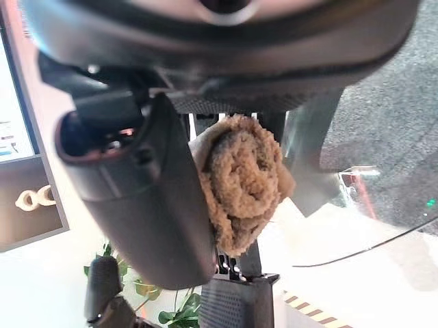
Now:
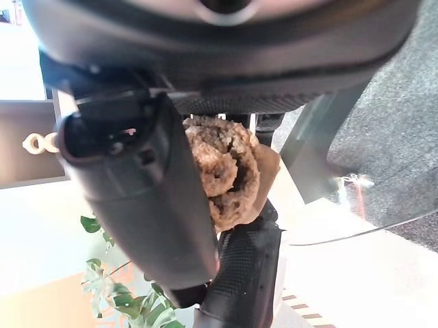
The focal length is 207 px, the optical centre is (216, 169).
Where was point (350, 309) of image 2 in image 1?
[381, 315]
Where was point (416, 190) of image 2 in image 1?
[417, 180]
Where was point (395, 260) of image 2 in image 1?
[415, 254]
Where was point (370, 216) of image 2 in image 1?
[378, 215]
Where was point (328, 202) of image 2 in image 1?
[331, 207]
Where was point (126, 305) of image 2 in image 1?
out of view
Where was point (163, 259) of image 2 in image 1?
on the gripper
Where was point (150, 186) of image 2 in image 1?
on the gripper
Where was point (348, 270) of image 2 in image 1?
[369, 274]
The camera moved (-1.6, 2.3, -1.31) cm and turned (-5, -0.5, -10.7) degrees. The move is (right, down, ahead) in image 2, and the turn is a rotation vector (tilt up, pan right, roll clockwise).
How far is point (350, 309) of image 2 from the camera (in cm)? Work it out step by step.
In image 1: (381, 315)
Lens distortion: small
Without the rotation = (381, 315) rotated by (5, 0.5, 10.7) degrees = (347, 316)
Shift in y = 316 − 309 = 7 px, too small to triangulate
Depth by eye ≈ 76.0 cm
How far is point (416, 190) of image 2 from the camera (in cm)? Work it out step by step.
In image 1: (417, 180)
Lens distortion: small
Without the rotation = (417, 180) rotated by (5, 0.5, 10.7) degrees = (415, 199)
Shift in y = 199 − 190 = 9 px, too small to triangulate
Depth by eye ≈ 51.7 cm
